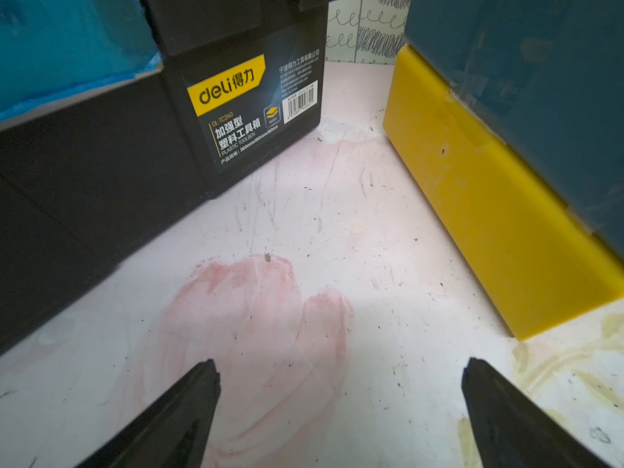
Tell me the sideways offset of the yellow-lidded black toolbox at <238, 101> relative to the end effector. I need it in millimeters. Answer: 65 mm to the left
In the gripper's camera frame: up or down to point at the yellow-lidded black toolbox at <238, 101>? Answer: up
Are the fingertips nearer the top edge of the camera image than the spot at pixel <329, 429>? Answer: yes
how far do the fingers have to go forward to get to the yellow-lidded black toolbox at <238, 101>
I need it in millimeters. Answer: 120 mm
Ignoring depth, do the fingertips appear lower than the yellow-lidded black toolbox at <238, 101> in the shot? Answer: yes
